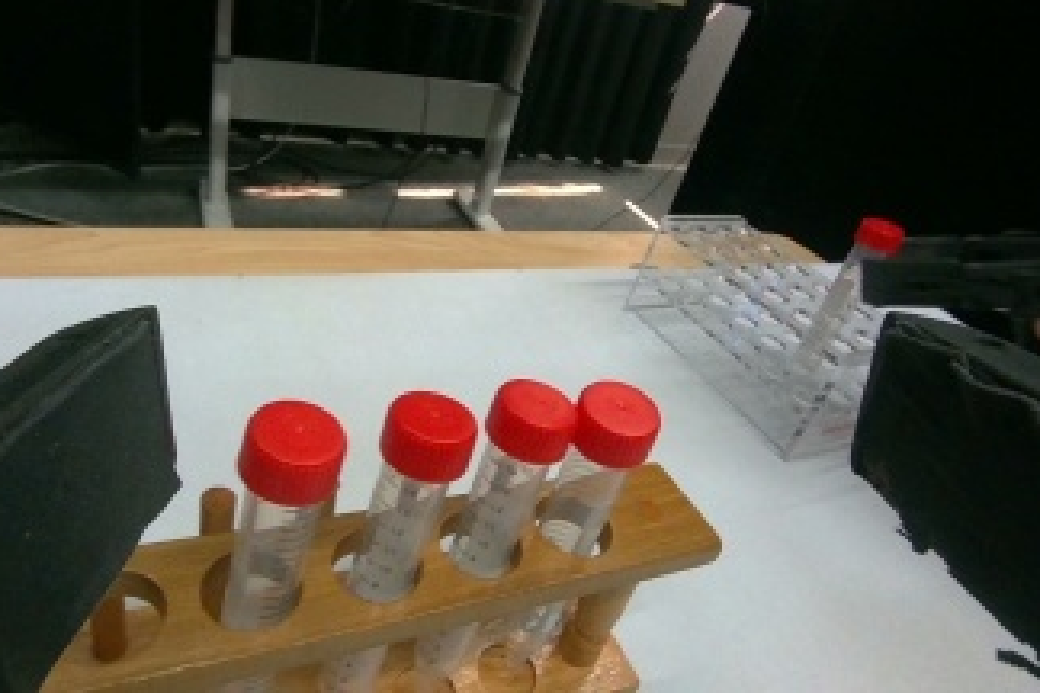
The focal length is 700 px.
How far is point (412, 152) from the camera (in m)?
2.373
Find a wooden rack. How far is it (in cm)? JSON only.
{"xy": [155, 643], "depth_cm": 14.6}
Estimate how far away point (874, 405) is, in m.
0.085
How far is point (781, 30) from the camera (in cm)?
140.6
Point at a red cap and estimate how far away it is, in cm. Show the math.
Location: (293, 450)
Edge pixels: (277, 502), (307, 401)
Span in pixels = √((307 - 277)² + (502 - 401)²) = 105 px
True span ≈ 2.2 cm
Distance = focal length × true span / span in pixels = 700 × 2.2 / 105 = 14.7 cm
